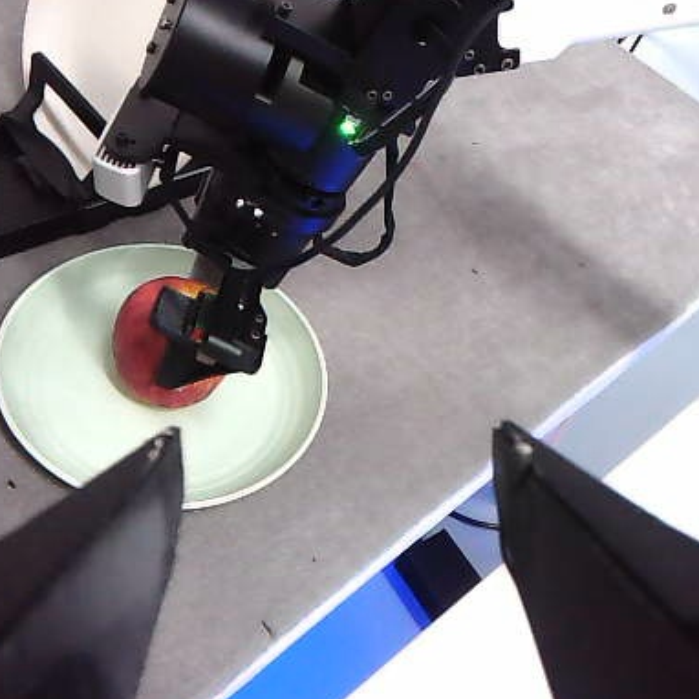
### Should a person facing the camera turn left to look at the apple seen at column 158, row 348?
no

### When packing items in order from the camera's right side to its left side, would the gripper be packed after the apple seen at column 158, row 348?
no

